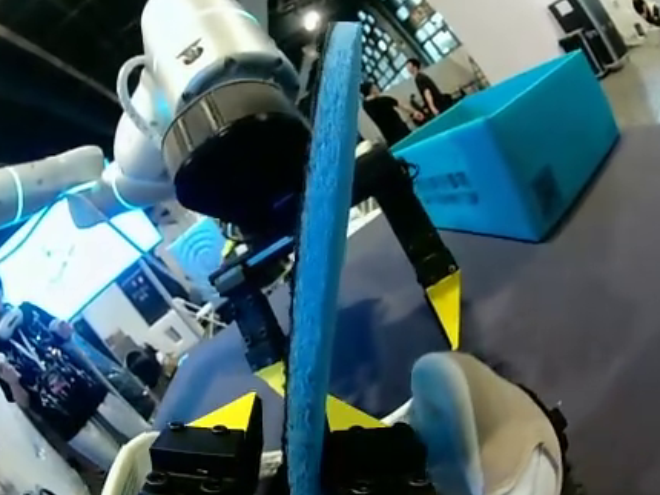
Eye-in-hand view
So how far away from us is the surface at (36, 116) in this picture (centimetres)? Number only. 328.6
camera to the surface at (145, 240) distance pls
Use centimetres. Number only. 167.4
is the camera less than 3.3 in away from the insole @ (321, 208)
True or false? True.
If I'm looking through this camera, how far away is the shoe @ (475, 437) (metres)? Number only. 0.070
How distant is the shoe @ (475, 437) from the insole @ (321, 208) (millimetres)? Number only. 71
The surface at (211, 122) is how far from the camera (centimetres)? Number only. 11.5
